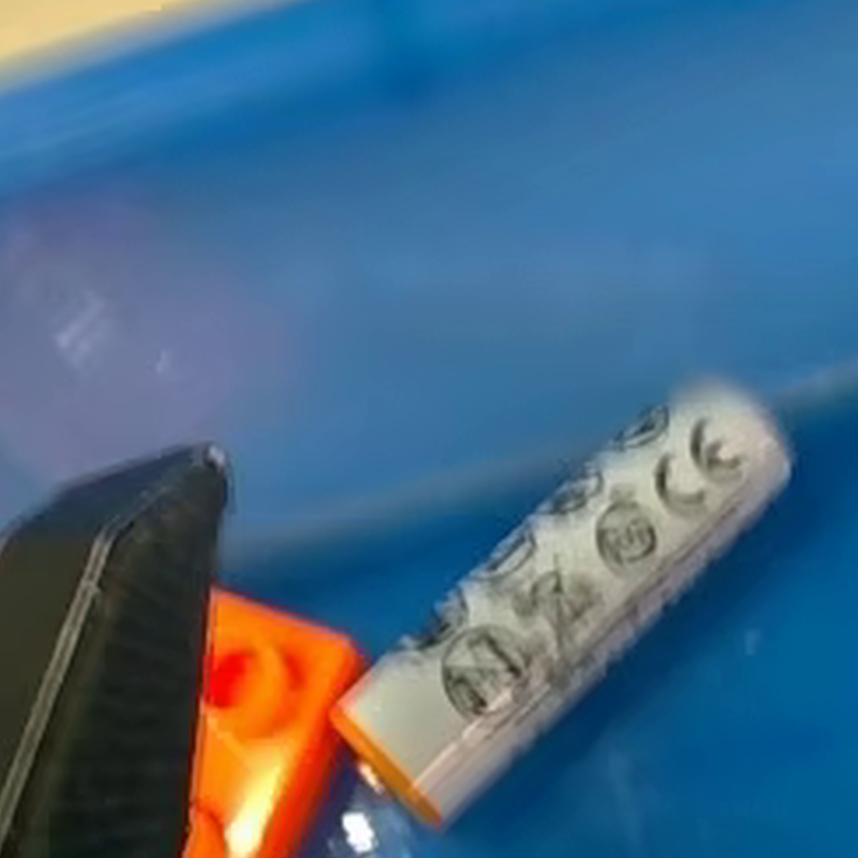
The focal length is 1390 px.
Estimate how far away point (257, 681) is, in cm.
14.0
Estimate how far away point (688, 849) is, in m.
0.130
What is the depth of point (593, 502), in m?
0.139
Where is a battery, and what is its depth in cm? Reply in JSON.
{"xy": [520, 639], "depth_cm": 13.4}
